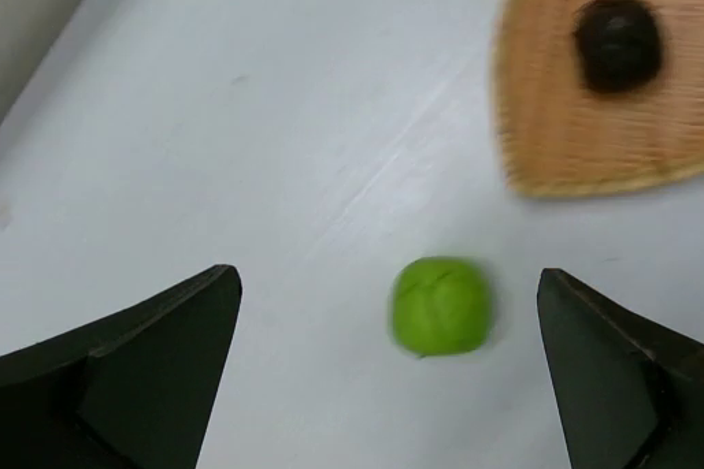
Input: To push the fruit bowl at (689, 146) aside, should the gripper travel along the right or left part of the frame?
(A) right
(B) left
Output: A
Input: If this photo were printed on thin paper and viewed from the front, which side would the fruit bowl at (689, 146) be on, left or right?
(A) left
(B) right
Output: B
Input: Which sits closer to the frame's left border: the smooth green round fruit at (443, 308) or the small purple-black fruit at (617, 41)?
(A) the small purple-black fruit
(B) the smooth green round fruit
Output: B
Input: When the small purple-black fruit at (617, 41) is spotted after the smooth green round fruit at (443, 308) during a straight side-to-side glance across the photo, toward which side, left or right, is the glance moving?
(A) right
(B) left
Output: A
